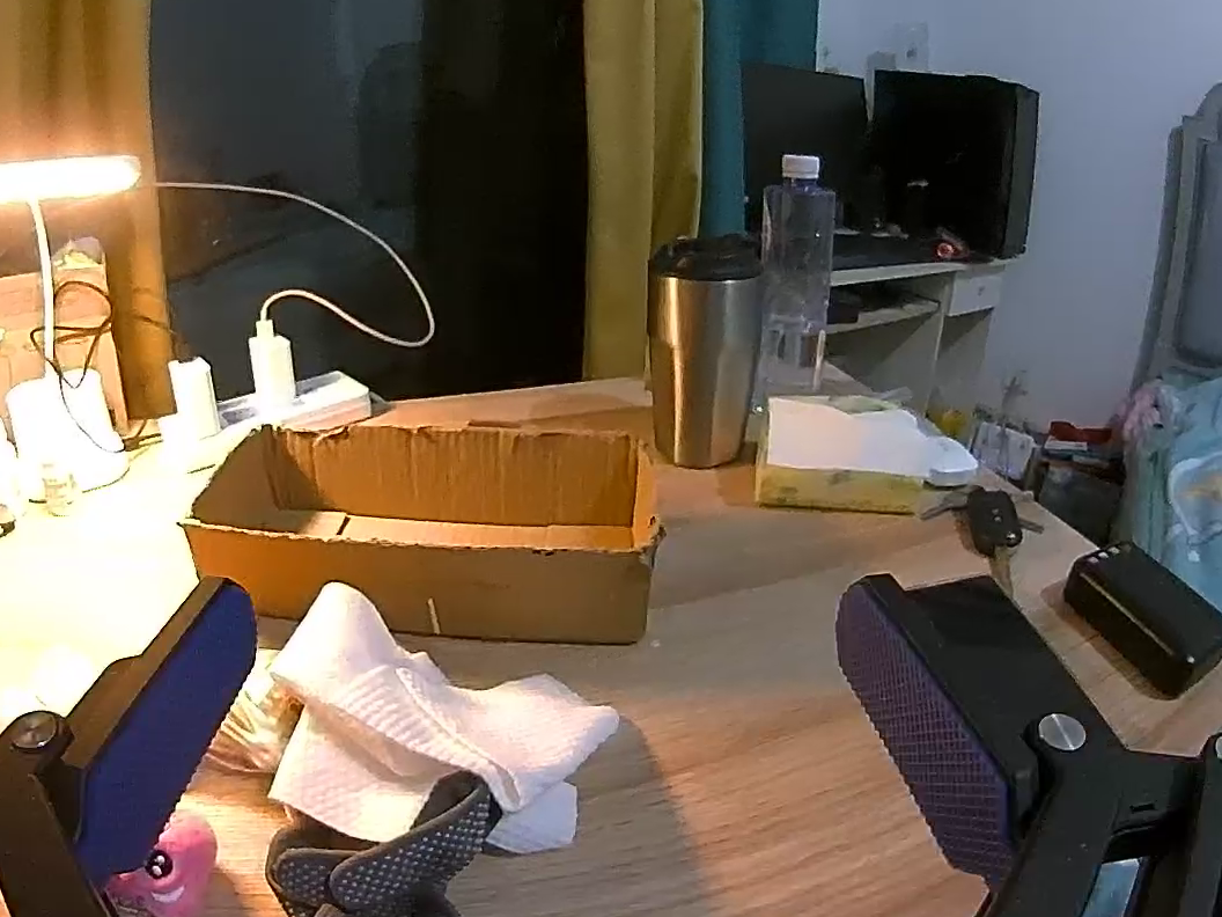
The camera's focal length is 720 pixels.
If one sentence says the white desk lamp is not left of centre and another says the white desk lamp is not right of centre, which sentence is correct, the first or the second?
the second

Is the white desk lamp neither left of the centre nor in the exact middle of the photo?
no

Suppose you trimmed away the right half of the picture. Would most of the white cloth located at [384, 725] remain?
yes

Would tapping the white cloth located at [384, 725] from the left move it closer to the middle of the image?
yes

